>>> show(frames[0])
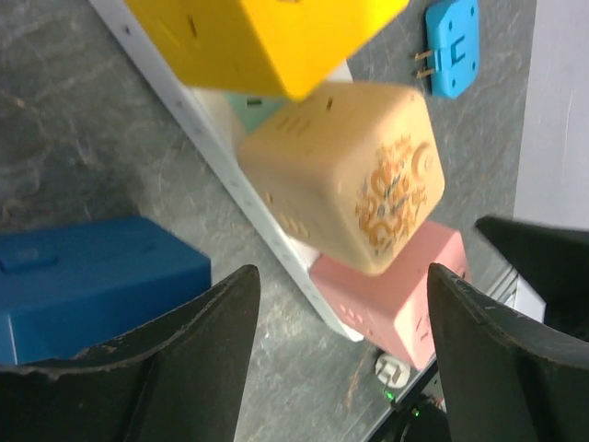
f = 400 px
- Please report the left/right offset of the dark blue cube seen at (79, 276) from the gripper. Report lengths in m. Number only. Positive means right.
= -0.076
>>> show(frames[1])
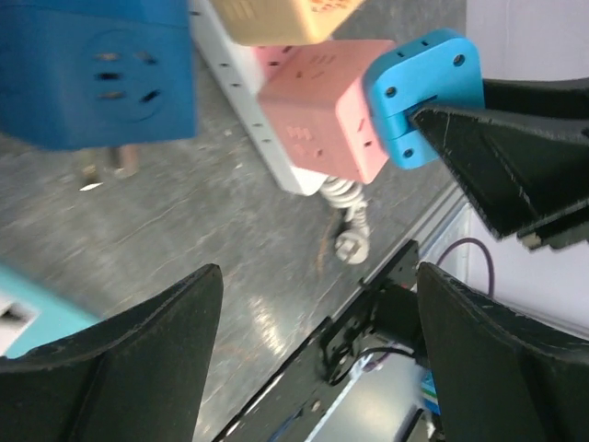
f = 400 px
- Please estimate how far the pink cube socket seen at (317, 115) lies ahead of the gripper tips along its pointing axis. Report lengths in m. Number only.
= 0.098
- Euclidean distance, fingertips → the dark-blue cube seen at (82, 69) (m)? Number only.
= 0.105
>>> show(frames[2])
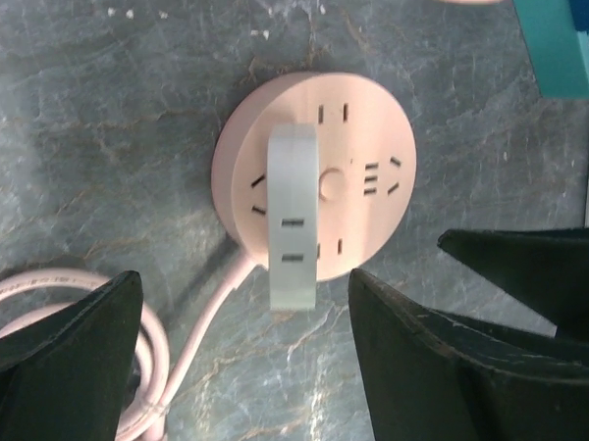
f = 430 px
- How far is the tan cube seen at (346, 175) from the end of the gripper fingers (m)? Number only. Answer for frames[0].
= 0.040
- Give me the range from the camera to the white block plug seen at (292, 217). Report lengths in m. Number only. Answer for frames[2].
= 0.138
